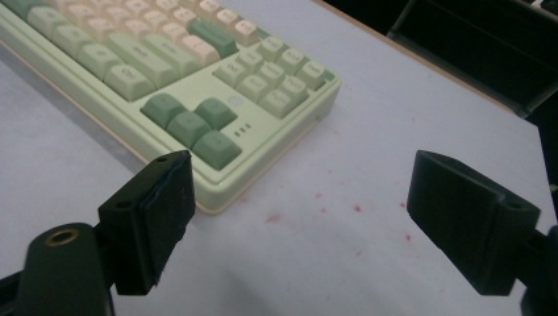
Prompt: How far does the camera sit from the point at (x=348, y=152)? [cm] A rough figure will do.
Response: 22 cm

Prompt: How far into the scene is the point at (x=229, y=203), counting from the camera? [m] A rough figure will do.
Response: 0.16 m

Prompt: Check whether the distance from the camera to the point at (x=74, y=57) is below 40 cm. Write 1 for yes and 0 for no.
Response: 1

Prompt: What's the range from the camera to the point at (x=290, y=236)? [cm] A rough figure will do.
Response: 16 cm

